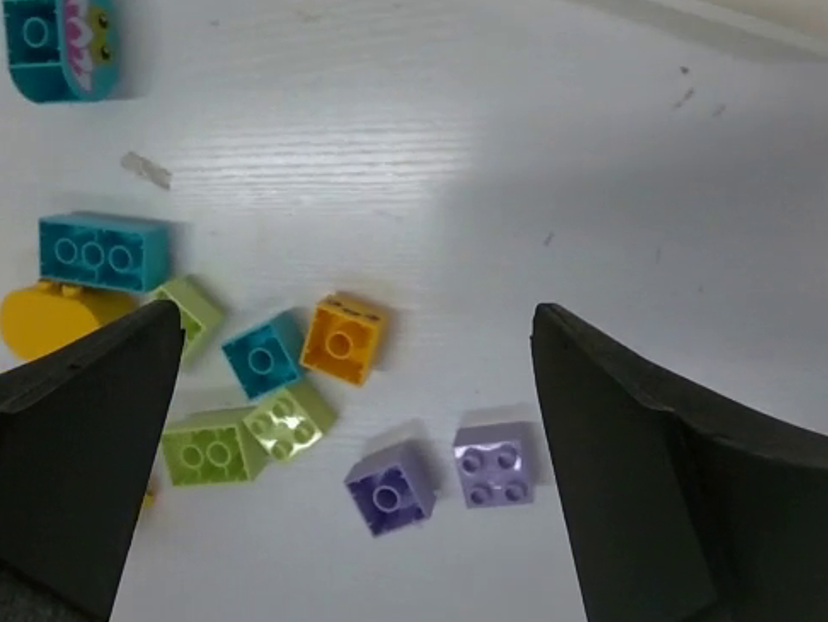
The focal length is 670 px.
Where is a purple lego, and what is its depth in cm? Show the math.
Pixel: (494, 467)
Opposite edges: (490, 424), (498, 504)
Size in pixels = √((498 - 490)² + (504 - 424)²) = 80 px
Physical size ≈ 3.5 cm
Depth = focal length × physical size / size in pixels = 670 × 3.5 / 80 = 29.3 cm
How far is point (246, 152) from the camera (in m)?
0.328
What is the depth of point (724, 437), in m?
0.075
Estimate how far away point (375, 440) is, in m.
0.335
